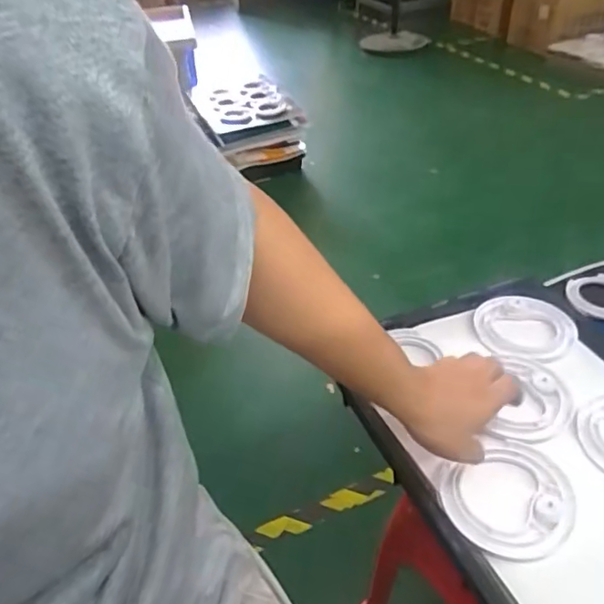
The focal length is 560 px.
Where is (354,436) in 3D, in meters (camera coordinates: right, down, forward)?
(0.136, 0.350, 1.449)

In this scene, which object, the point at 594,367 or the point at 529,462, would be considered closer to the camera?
the point at 529,462

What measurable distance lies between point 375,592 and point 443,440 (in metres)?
0.54

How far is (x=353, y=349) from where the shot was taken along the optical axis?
449 millimetres

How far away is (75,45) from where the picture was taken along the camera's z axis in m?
0.16

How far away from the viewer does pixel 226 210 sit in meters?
0.33

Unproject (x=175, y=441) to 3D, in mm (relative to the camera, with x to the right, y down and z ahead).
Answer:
(-86, 94, 379)

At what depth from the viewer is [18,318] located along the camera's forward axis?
18.1cm

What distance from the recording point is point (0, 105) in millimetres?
142

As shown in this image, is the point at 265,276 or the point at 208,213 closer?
the point at 208,213

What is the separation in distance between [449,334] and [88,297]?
2.221ft

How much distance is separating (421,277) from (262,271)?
64.24 inches

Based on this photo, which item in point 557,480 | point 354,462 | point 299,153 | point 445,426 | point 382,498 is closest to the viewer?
point 445,426

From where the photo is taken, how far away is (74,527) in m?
0.25

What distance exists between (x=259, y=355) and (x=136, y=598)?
3.832 feet

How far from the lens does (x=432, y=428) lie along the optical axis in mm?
488

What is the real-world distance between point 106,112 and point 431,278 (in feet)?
6.16

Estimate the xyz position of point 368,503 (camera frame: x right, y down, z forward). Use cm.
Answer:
(13.9, 42.3, 117.4)

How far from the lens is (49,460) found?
216mm

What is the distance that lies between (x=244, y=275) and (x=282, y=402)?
3.875 feet

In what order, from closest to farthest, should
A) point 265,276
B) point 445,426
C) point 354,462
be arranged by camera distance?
1. point 265,276
2. point 445,426
3. point 354,462

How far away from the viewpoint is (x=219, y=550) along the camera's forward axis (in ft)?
1.53

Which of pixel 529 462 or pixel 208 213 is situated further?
pixel 529 462
